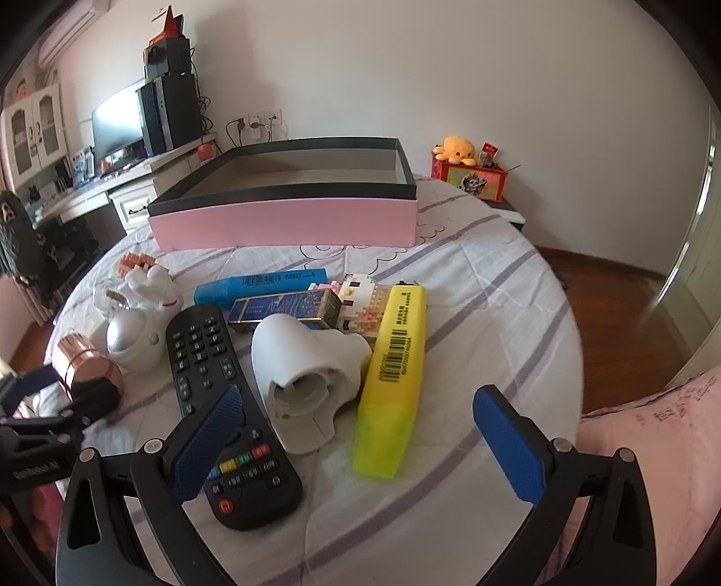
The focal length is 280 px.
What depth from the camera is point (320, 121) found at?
1.108m

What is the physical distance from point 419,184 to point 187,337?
0.342 metres

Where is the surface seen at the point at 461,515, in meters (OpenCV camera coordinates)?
(0.047, 0.092, 0.091)

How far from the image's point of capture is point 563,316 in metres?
0.178

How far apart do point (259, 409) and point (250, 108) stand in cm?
146.1

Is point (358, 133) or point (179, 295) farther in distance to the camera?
point (358, 133)

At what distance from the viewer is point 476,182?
3.516 ft

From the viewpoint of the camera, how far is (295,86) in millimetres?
976

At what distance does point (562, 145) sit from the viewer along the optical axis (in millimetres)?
1013

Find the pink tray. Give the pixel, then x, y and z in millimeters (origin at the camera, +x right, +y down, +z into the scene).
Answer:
(284, 223), at (-64, -77, 238)

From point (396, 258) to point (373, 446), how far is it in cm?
16.2

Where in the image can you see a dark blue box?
(289,309)

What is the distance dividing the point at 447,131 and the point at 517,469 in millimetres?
1435

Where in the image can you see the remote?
[216, 388]

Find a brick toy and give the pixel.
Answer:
(364, 302)

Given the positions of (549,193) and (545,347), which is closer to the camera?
(545,347)

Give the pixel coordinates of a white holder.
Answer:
(302, 379)

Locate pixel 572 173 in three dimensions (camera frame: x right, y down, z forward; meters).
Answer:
(1.277, -0.793, 1.110)

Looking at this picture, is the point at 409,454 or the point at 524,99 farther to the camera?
the point at 524,99

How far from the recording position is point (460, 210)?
30.2cm

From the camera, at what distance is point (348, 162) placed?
1.329 feet

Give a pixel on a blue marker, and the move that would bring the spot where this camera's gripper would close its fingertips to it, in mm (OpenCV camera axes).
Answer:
[262,286], offset (-67, -52, 61)

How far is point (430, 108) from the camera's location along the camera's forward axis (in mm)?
1028
